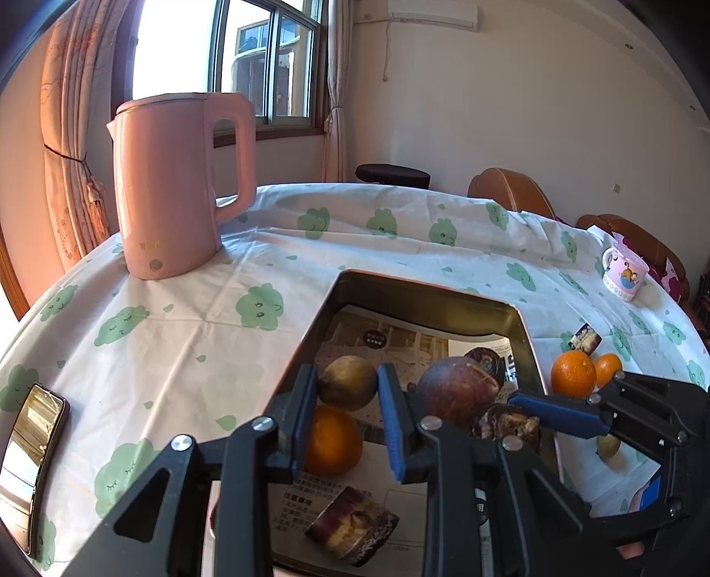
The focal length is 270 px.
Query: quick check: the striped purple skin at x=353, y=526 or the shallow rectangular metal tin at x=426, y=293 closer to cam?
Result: the striped purple skin
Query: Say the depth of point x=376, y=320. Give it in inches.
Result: 8.9 in
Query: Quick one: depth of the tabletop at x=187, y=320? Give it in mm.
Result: 213 mm
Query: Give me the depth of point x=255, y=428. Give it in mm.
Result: 74 mm
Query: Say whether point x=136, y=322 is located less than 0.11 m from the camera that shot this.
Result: no
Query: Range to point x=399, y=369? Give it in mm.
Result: 191 mm
